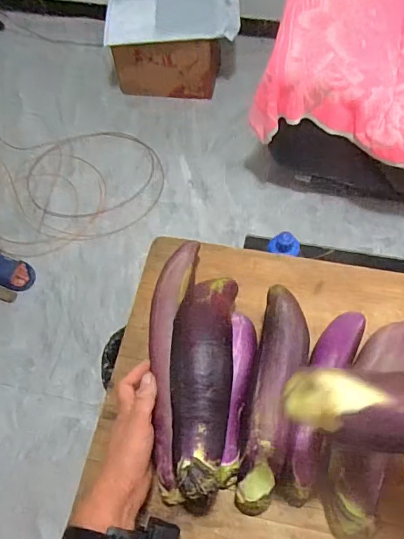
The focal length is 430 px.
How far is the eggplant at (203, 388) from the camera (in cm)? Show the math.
Opposite edges: (207, 281), (193, 499)
Physical span ≈ 23.4 cm
Span in the image = √((207 − 193)² + (499 − 281)²) = 218 px
Depth = focal length × physical span ÷ span in the image = 430 × 23.4 ÷ 218 = 46.2 cm
